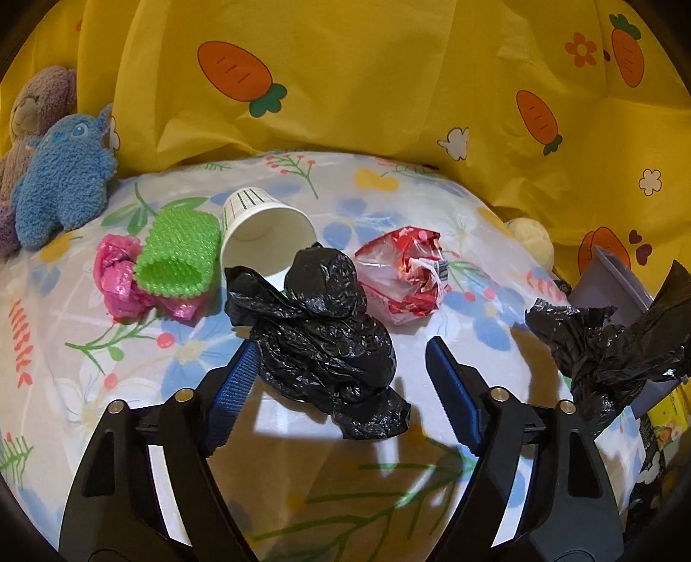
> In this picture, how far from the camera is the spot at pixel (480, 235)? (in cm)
28.7 cm
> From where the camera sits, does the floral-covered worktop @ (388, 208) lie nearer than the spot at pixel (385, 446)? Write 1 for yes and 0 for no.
0
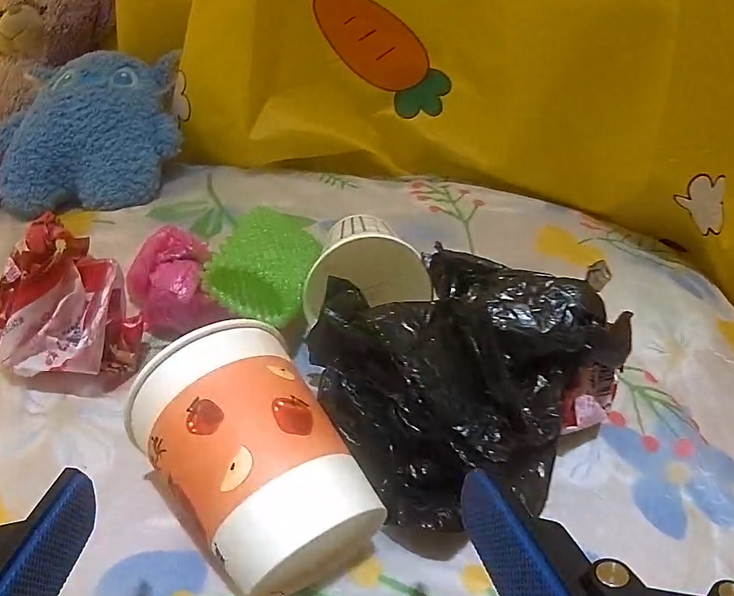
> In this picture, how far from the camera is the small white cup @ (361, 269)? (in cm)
25.1 cm
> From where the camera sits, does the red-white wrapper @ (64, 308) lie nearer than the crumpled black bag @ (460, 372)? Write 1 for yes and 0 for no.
0
